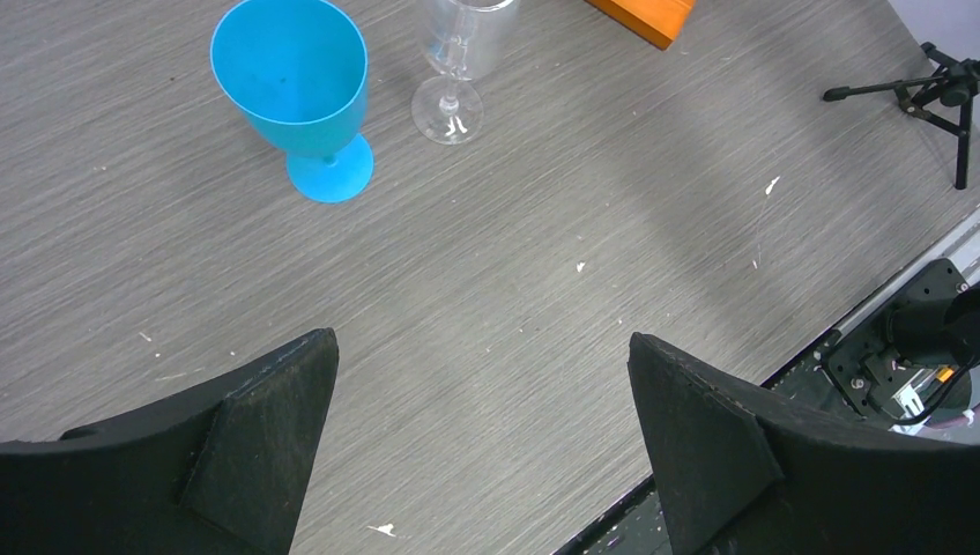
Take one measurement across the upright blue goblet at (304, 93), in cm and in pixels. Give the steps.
True size ≈ 8.0 cm
Opposite edges: (256, 130), (365, 48)
Apparent size = √((365 − 256)² + (130 − 48)²) = 136 px
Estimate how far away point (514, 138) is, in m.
0.476
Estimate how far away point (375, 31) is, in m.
0.468
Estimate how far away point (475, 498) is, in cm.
41.6
